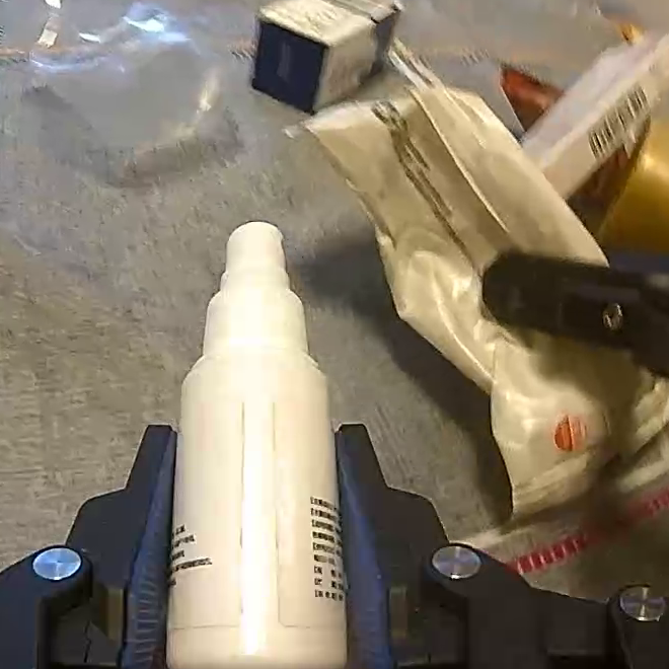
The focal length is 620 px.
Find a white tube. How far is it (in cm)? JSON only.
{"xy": [258, 584], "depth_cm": 8.6}
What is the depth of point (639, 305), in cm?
11.2
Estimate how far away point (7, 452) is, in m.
0.132
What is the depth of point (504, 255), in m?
0.146
